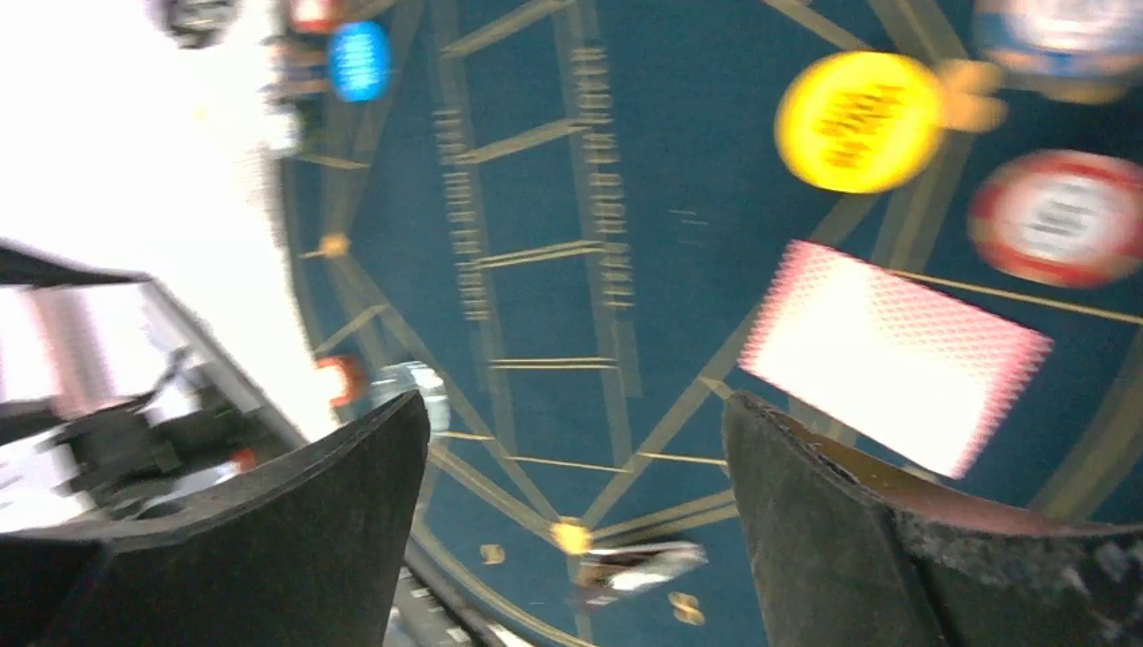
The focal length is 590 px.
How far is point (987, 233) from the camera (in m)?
0.19
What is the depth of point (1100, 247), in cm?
17.4
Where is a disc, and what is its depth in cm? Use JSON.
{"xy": [1057, 205], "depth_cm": 17.9}
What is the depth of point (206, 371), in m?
0.67
